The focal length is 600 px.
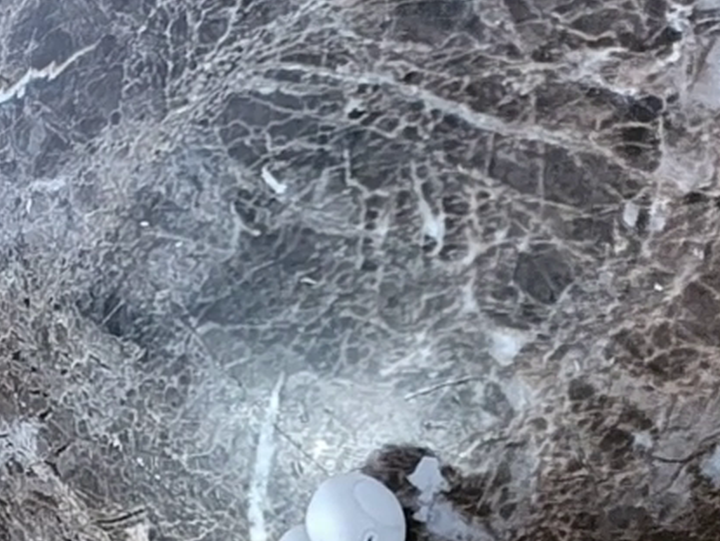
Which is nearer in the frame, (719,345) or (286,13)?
(719,345)

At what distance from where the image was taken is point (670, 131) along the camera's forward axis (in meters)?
0.074

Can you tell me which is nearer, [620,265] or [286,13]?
[620,265]

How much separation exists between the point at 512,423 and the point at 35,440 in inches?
5.15

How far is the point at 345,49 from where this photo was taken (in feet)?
0.321

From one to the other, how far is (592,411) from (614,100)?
4.4 centimetres

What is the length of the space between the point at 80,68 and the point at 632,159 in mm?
128

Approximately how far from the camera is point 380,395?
0.312 feet

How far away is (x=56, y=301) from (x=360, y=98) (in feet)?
0.312

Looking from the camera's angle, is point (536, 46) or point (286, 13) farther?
point (286, 13)

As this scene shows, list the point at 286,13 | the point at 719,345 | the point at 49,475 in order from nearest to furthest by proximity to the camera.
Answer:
the point at 719,345 < the point at 286,13 < the point at 49,475

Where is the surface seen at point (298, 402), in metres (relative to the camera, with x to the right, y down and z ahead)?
(-0.011, 0.023, 0.103)

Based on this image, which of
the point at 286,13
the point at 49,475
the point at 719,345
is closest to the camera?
the point at 719,345

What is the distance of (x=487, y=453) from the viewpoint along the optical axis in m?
0.086

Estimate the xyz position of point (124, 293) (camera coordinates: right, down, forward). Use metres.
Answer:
(-0.052, 0.005, 0.124)

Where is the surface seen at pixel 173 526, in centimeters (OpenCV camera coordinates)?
(-4.1, 5.6, 11.9)

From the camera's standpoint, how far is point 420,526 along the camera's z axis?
0.091 meters

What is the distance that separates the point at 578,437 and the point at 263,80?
3.20 inches

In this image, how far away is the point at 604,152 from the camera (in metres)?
0.078

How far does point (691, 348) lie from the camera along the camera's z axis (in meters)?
0.072

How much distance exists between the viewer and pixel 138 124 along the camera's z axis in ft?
0.402

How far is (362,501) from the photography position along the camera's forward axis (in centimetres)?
8.7

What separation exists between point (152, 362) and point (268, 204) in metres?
0.045
